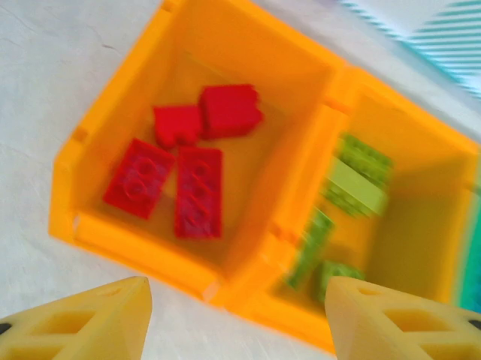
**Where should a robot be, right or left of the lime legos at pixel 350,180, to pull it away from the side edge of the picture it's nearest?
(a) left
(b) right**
(a)

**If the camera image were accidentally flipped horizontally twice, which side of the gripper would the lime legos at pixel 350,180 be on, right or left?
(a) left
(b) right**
(b)

